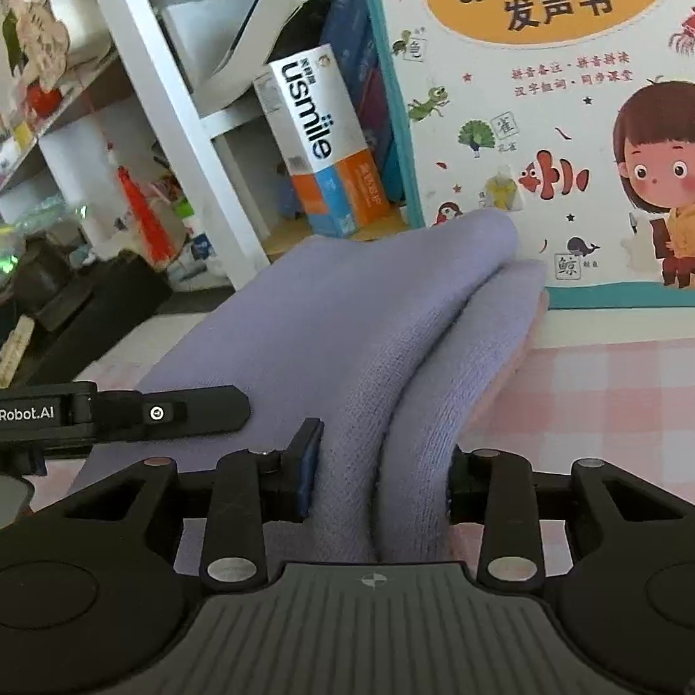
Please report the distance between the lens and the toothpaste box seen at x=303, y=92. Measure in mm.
It's roughly 314 mm from the lens.

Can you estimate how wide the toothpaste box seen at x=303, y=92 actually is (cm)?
Probably around 6 cm.

